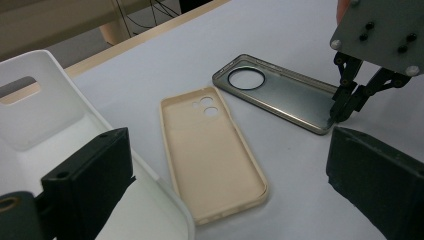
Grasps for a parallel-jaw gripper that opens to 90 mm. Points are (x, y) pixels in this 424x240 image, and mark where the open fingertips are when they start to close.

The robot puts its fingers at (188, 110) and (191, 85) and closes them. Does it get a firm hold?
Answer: Yes

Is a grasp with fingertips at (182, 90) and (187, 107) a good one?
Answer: Yes

